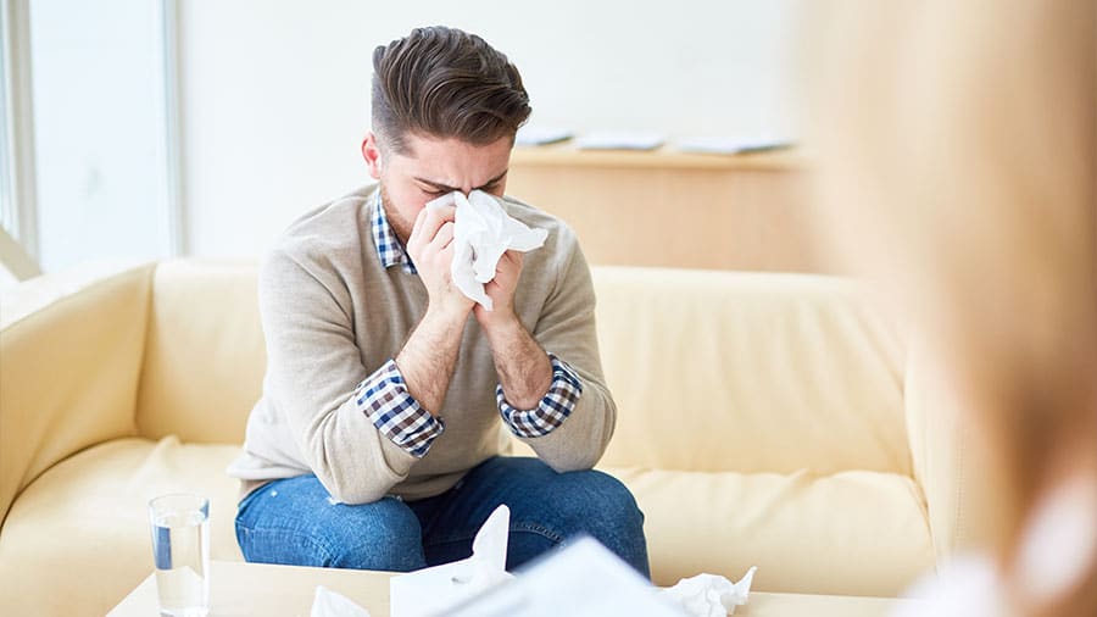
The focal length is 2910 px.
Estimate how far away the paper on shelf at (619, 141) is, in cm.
667.7
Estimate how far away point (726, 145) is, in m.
6.681
